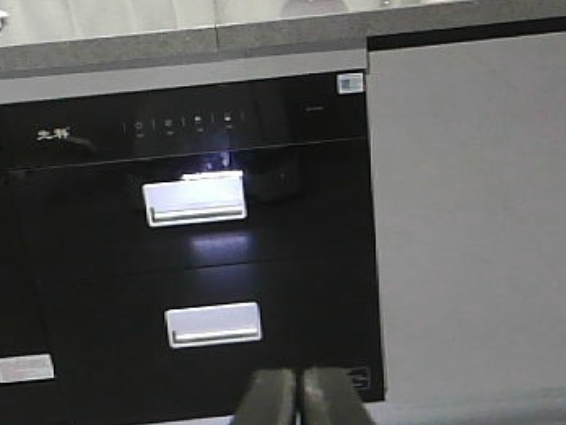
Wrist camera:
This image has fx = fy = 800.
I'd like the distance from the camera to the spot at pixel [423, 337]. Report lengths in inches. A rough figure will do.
57
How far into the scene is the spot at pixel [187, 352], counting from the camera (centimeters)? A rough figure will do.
145
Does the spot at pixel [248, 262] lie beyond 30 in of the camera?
Yes
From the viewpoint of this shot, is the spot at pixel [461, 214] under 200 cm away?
Yes
